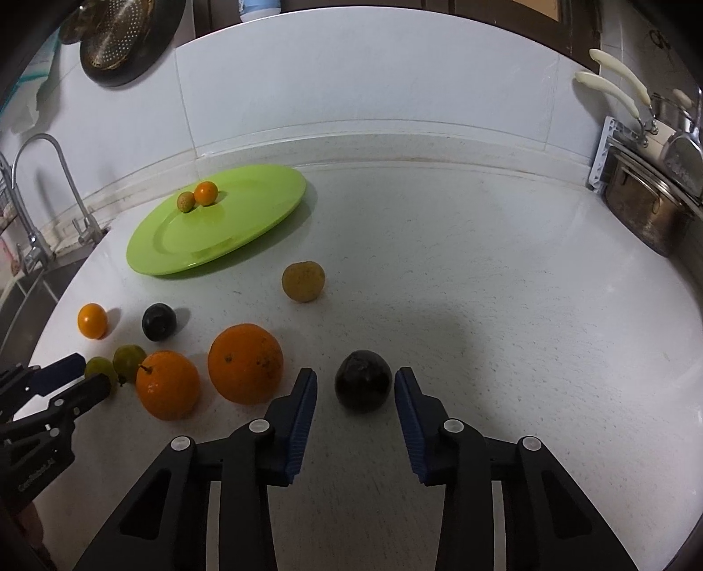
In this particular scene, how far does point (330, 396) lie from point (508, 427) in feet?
0.32

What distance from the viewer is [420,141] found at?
0.33 m

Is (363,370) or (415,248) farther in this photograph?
(415,248)

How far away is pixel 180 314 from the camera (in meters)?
0.18

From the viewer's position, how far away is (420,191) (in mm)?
287

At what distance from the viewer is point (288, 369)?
0.484 ft

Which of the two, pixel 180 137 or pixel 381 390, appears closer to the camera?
pixel 381 390

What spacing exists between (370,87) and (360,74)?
0.080 feet

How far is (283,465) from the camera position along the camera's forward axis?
64 mm

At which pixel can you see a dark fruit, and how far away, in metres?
(363,381), 0.117 metres

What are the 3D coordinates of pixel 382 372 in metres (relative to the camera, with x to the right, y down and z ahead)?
(0.013, 0.032, 0.121)

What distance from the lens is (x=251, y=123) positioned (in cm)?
31.0

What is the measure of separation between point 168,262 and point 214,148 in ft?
0.80

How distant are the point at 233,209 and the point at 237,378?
227 millimetres

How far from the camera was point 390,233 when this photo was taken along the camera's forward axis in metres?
0.23

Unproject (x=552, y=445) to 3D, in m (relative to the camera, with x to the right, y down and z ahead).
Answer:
(0.109, 0.080, 0.104)

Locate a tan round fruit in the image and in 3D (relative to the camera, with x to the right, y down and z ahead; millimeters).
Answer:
[303, 280], at (-32, -13, 166)

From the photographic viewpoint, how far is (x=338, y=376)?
0.12 meters

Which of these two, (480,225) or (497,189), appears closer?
(480,225)
